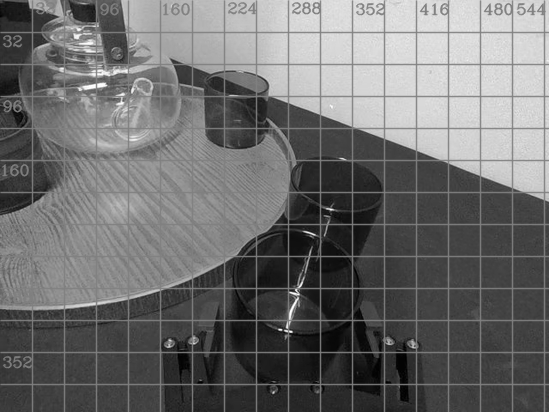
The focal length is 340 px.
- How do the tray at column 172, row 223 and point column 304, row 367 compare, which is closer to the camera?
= point column 304, row 367
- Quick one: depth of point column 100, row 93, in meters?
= 0.280
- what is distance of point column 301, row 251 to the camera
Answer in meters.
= 0.200
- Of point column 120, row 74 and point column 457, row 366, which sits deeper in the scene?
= point column 120, row 74
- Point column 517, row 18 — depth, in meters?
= 0.301
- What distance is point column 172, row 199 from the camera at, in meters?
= 0.282
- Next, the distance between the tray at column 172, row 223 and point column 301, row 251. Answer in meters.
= 0.113
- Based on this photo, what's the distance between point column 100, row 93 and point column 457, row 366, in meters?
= 0.327
